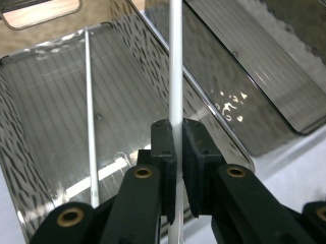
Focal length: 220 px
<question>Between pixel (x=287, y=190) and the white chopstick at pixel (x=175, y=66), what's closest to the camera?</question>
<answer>white chopstick at pixel (x=175, y=66)</answer>
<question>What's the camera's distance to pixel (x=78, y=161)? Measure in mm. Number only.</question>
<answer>222</answer>
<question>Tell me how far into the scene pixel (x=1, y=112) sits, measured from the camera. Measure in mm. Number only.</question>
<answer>187</answer>
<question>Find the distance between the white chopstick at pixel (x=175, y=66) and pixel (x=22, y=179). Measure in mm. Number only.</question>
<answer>148</answer>
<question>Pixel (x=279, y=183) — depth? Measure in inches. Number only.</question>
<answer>9.5</answer>
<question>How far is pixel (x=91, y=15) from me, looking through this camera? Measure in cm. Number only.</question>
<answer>28.2</answer>
